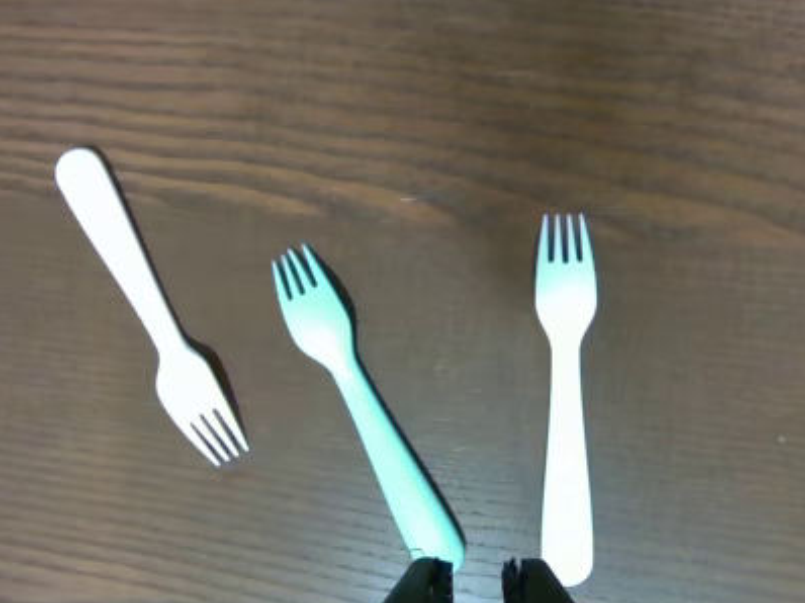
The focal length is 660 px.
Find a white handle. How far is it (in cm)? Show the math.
Location: (94, 199)
Edge pixels: (69, 150), (168, 348)
Size in the image = sqrt((168 - 69)^2 + (348 - 150)^2) = 221 px
Real size ≈ 10.2 cm
Depth = focal length * real size / size in the image = 660 * 10.2 / 221 = 30.5 cm
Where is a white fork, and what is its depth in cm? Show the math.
Location: (189, 389)
Edge pixels: (69, 150), (224, 460)
Size in the image = sqrt((224 - 69)^2 + (460 - 150)^2) = 347 px
Real size ≈ 15.9 cm
Depth = focal length * real size / size in the image = 660 * 15.9 / 347 = 30.2 cm
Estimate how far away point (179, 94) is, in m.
0.301
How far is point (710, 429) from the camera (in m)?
0.284
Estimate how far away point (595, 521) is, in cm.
28.7
